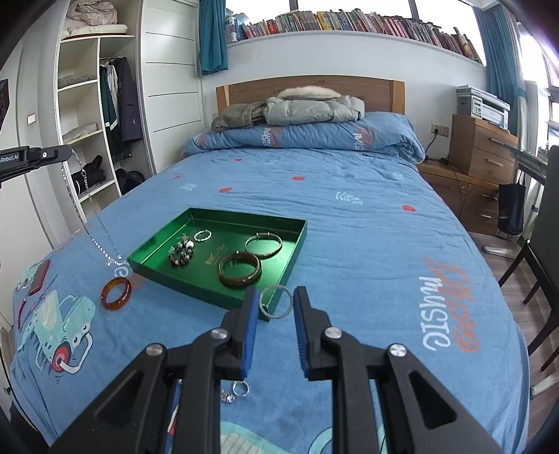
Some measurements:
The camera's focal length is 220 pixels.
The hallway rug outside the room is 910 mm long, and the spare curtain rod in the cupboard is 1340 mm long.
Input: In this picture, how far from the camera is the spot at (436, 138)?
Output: Along the camera's viewing axis, the spot at (436, 138) is 1305 mm out.
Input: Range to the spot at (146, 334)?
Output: The camera sees the spot at (146, 334) at a depth of 242 mm.
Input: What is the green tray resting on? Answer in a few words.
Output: On the blue bed
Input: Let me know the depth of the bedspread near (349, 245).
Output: The distance from the camera to the bedspread near (349, 245) is 407 mm.
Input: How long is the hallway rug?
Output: The hallway rug is 910 mm long.
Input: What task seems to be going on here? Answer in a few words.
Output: Picking up and sorting ring-shaped items
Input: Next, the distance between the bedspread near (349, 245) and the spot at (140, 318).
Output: The real-world distance between the bedspread near (349, 245) and the spot at (140, 318) is approximately 398 mm.
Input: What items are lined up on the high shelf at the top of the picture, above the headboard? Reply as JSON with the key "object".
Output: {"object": "books"}
